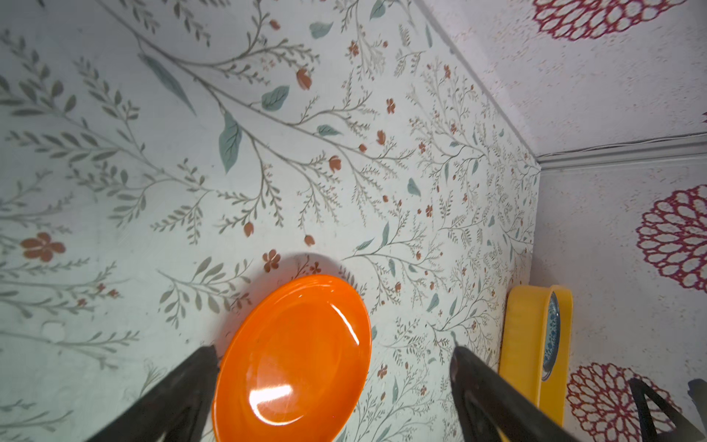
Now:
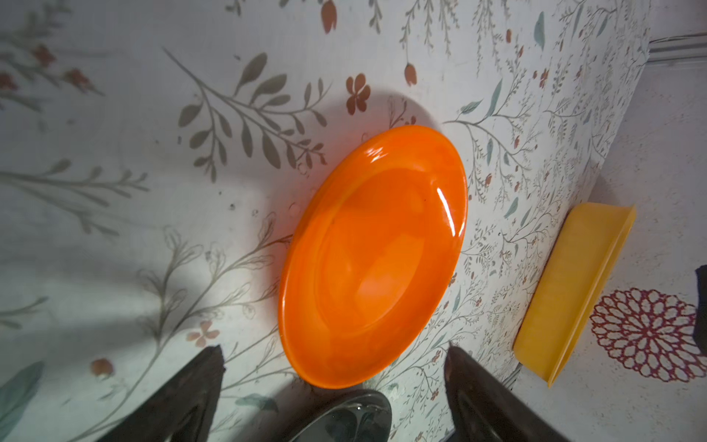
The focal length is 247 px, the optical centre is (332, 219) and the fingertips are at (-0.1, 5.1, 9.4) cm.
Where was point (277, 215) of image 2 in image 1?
[217, 341]
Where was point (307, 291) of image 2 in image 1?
[236, 395]
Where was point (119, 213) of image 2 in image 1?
[121, 355]
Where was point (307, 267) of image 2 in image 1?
[234, 377]
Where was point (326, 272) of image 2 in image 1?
[252, 378]
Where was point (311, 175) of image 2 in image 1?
[241, 312]
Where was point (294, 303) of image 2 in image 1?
[223, 405]
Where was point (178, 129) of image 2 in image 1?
[159, 304]
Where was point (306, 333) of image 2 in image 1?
[234, 429]
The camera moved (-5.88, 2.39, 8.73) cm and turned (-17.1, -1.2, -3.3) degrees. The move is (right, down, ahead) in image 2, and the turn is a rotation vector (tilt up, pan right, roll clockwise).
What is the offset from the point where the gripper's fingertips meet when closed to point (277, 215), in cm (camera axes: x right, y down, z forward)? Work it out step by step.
In image 1: (217, 341)
Lens distortion: small
Without the rotation = (217, 341) rotated by (17.1, 1.2, 3.3) degrees = (229, 253)
Shift in x = 229 - 277 = -48 px
Pixels from centre = 229 - 332 = -103 px
Depth = (focal length * move right - pixels from centre * move ahead) / shift = (247 * (-5.88) - (-103) * 8.73) / (-48) = (-1452.36 - (-899.19)) / (-48) = -553.17 / (-48) = 11.5 cm
Right of the camera = (x - centre x) * depth / focal length = (277 - 332) * 11.5 / 247 = -2.6 cm
Down from the camera = (y - centre y) * depth / focal length = (215 - 219) * 11.5 / 247 = -0.2 cm
Offset = (right, down, depth) - fingertips = (-2.6, -0.2, 11.5) - (-0.1, 5.1, 9.4) = (-2.5, -5.3, 2.1) cm
Would the fingertips close on that exact spot? no
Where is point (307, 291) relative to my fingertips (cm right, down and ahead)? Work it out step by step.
In image 1: (236, 395)
Lens distortion: small
Without the rotation = (236, 395) rotated by (17.1, 1.2, 3.3) degrees = (248, 296)
Shift in x = 248 - 307 = -59 px
Pixels from centre = 248 - 332 = -84 px
Depth = (focal length * move right - pixels from centre * move ahead) / shift = (247 * (-5.88) - (-84) * 8.73) / (-59) = (-1452.36 - (-733.32)) / (-59) = -719.04 / (-59) = 12.2 cm
Right of the camera ≈ -1.2 cm
Down from the camera ≈ 3.3 cm
Offset = (right, down, depth) - fingertips = (-1.2, 3.3, 12.2) - (-0.1, 5.1, 9.4) = (-1.1, -1.8, 2.8) cm
Would the fingertips close on that exact spot? no
